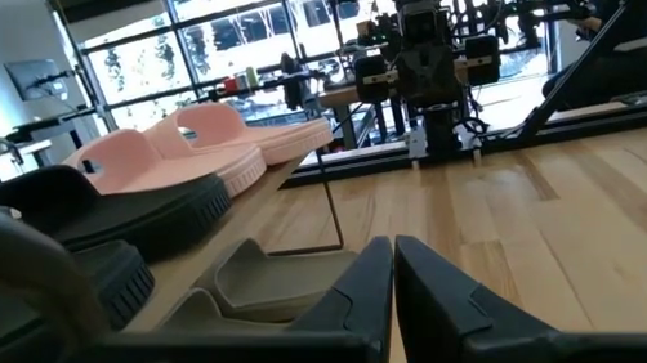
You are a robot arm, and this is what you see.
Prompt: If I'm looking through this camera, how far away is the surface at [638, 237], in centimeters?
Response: 39.0 centimeters

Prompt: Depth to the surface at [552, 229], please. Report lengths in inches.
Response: 17.5 inches

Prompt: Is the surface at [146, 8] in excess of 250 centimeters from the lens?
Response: Yes

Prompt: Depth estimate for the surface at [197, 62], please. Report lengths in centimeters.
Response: 460.7 centimeters

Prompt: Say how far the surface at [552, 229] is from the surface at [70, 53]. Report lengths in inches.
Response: 202.8 inches

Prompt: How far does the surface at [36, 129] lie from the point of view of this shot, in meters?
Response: 3.724 meters

